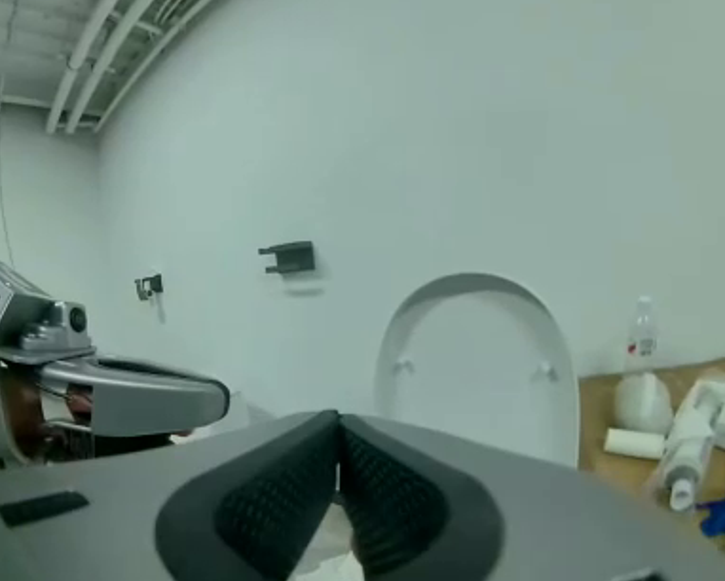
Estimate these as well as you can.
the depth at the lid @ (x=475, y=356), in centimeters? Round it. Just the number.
49
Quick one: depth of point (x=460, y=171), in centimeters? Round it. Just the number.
69
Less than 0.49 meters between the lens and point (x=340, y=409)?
no
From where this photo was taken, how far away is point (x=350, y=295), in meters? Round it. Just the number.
0.89
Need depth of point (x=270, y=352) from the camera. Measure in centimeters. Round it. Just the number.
109
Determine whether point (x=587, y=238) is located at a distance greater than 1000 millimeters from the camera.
no
